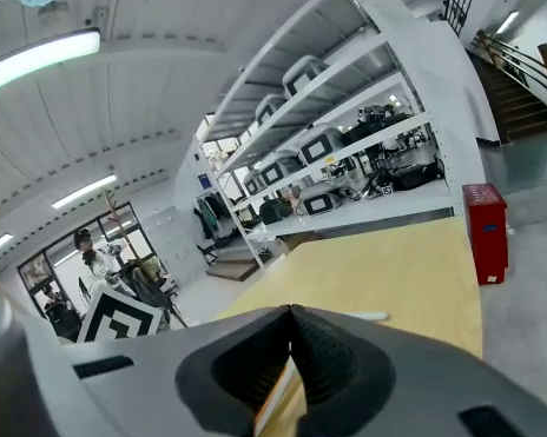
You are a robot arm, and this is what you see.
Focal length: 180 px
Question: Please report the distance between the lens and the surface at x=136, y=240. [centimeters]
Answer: 385.7 cm

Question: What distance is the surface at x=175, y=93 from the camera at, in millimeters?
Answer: 2078 mm

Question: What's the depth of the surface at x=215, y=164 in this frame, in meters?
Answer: 1.871 m

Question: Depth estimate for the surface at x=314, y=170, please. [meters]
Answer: 1.070 m

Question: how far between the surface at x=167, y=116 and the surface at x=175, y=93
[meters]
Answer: 0.498 m

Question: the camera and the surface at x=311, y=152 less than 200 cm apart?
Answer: yes

